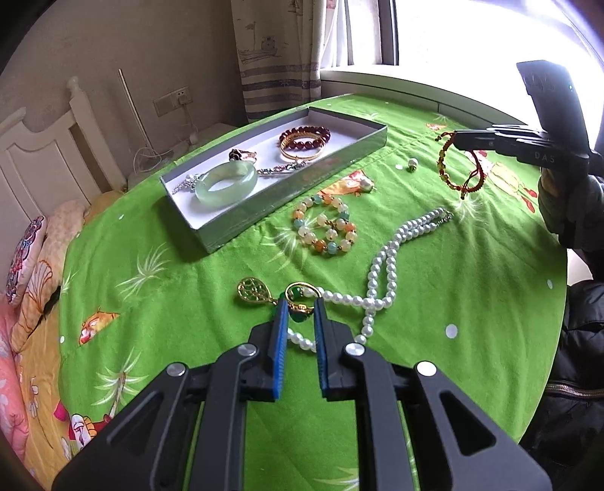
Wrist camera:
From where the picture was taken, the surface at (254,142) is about 343 mm away.
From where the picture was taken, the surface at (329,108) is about 452 mm away.
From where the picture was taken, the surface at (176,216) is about 251 mm away.
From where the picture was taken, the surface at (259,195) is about 207 mm away.
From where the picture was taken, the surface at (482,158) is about 276 mm away.
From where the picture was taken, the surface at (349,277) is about 173 mm away.
